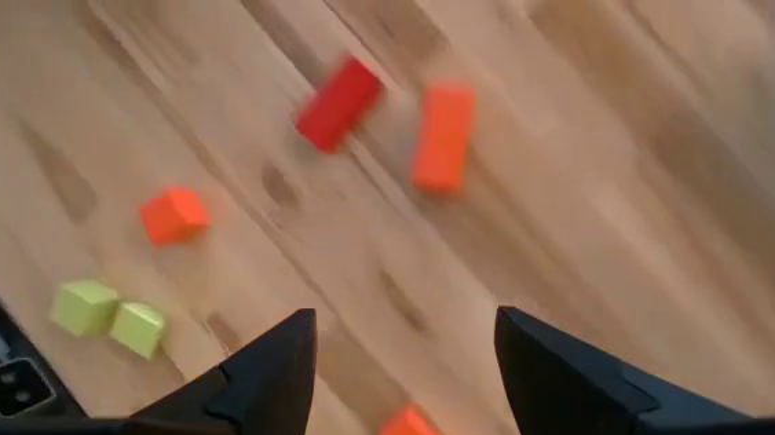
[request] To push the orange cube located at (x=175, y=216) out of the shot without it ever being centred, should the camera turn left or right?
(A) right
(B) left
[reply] A
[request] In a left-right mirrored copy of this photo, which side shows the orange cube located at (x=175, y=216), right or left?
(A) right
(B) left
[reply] A
